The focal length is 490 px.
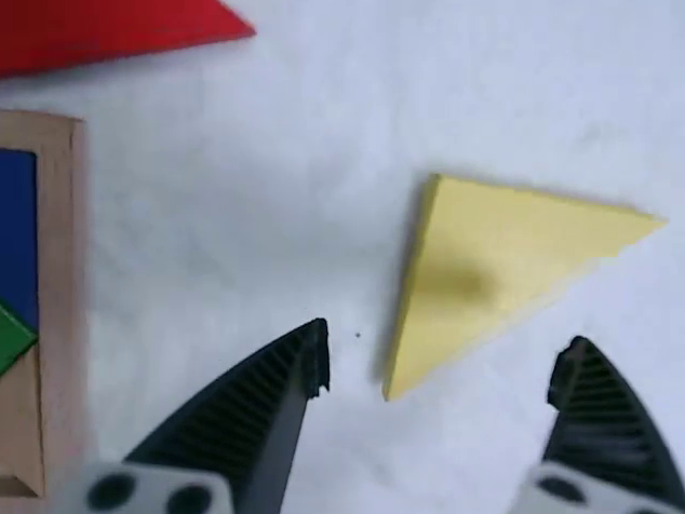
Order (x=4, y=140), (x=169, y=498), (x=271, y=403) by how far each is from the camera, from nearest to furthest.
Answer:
(x=169, y=498) < (x=271, y=403) < (x=4, y=140)

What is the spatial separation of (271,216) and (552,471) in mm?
98

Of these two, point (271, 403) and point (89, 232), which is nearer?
point (271, 403)

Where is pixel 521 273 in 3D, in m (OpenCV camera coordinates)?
(0.055, 0.005, 0.150)

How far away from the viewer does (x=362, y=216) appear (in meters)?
0.145

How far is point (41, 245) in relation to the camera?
5.27 inches

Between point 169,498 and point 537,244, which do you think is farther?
point 537,244

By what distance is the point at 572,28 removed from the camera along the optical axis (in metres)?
0.134

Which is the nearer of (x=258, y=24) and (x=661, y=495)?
(x=661, y=495)

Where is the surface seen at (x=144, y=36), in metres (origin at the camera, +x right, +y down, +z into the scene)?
(-0.049, -0.054, 0.121)

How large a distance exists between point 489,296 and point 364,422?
0.059m

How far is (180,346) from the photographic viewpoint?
0.500ft

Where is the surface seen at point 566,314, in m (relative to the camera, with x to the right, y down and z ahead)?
(0.072, 0.019, 0.156)

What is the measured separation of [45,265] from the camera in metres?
0.135

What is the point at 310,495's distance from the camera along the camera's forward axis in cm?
16.8

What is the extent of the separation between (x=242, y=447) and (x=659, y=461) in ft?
0.233

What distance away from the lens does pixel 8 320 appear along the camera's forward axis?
0.138 m

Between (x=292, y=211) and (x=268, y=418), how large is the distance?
0.066 meters

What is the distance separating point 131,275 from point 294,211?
52mm

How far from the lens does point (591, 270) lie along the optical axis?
153mm

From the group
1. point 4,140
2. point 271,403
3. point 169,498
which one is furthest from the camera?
point 4,140

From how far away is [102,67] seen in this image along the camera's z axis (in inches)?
5.17
